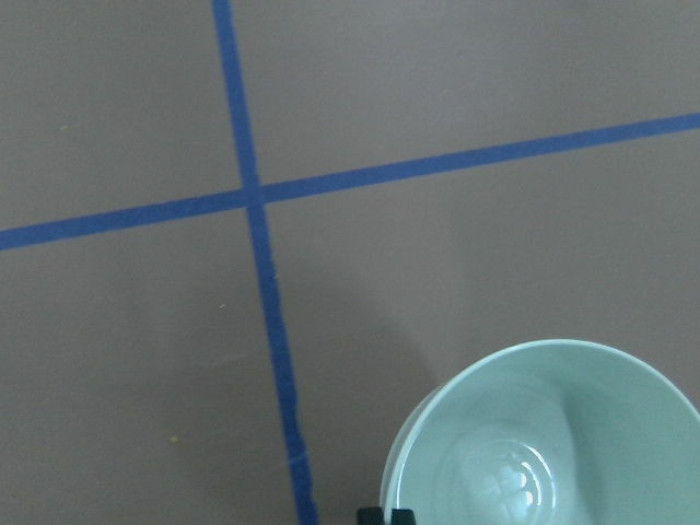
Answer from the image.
closer to camera (the spot at x=597, y=306 vs the spot at x=210, y=487): spot at x=210, y=487
farther object (the spot at x=662, y=479 | the spot at x=142, y=321): spot at x=142, y=321
viewer distance to the spot at x=142, y=428 (meters): 0.246
the spot at x=50, y=39 z-depth (meters): 0.263
depth reading for the spot at x=280, y=201 (meters): 0.267
the spot at x=280, y=201 → the spot at x=210, y=487 length (meters): 0.145
the spot at x=662, y=479–the spot at x=50, y=39 distance (meters): 0.354
